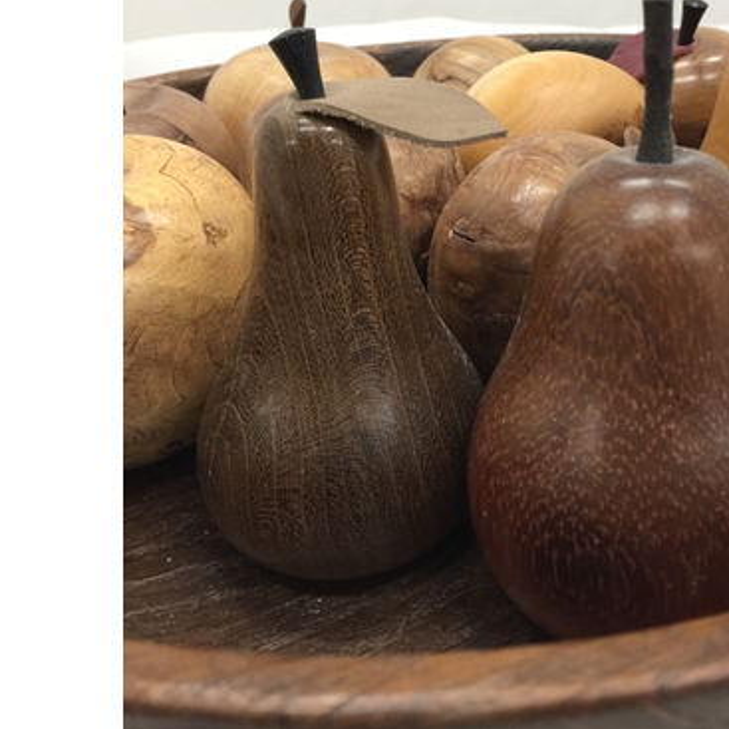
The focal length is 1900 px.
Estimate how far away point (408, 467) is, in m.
0.399
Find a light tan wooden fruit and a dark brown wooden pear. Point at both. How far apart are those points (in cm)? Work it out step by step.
Light tan wooden fruit: at (175, 289), depth ~ 44.9 cm
Dark brown wooden pear: at (654, 404), depth ~ 35.9 cm
Difference in the image plane ~ 10.7 cm
Depth difference = 44.9 - 35.9 = 9.0 cm
Distance = sqrt(difference in the image plane**2 + depth difference**2) = sqrt(10.7**2 + 9.0**2) = 14.0 cm
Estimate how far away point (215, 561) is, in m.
0.428
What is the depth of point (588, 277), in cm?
36.3
